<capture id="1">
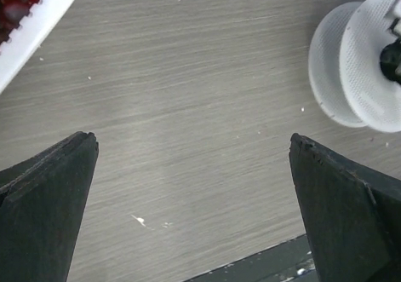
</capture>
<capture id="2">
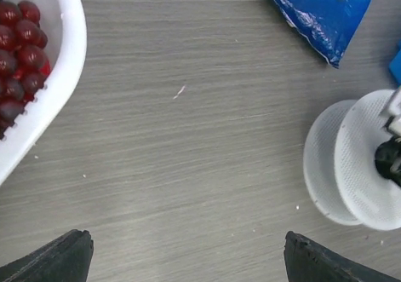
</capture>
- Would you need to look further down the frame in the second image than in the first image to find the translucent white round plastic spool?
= yes
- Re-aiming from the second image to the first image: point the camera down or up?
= down
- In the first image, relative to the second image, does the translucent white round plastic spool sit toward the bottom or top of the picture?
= top
